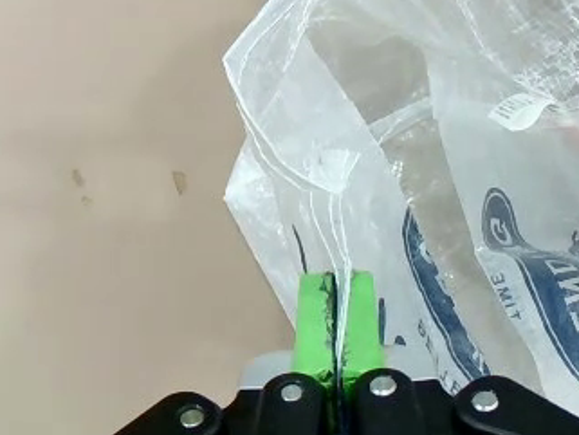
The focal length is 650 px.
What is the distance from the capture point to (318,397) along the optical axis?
0.109 m

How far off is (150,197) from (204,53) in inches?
3.49

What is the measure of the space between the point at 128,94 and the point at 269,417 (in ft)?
0.970

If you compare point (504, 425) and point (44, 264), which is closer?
point (504, 425)

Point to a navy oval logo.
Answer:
(560,305)

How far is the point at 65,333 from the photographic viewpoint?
0.369 m

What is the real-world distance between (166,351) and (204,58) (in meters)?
0.171

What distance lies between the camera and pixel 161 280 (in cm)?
37.3

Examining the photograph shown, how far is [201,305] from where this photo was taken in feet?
1.230

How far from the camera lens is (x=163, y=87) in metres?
0.368

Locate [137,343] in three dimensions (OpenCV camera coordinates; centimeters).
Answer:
(-8.9, 7.4, 37.3)

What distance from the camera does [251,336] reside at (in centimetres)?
37.8

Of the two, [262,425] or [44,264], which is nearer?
[262,425]

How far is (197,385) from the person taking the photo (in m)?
0.377

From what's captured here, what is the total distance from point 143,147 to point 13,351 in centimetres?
14.7

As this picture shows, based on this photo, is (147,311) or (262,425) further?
(147,311)

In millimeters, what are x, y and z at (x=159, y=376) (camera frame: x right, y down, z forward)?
(-77, 94, 375)

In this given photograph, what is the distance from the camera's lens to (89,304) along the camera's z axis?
14.55 inches
